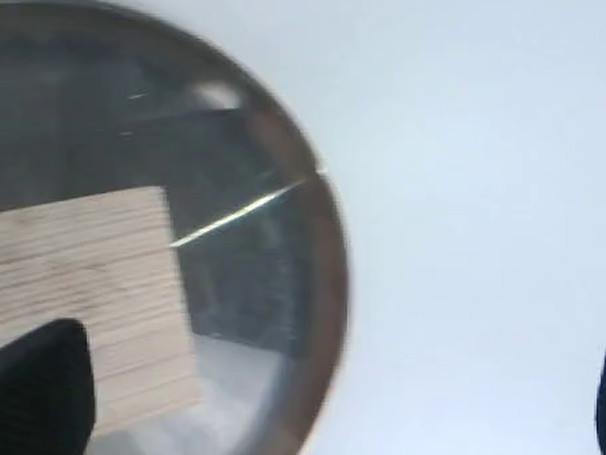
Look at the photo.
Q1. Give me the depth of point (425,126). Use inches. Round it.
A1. Around 14in.

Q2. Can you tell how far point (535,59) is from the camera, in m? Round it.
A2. Around 0.38m.

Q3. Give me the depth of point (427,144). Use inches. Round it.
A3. Around 14in.

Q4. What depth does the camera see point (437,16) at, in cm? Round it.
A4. Around 36cm.

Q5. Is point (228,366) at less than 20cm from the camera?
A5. No.

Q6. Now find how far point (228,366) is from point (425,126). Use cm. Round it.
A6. Around 16cm.

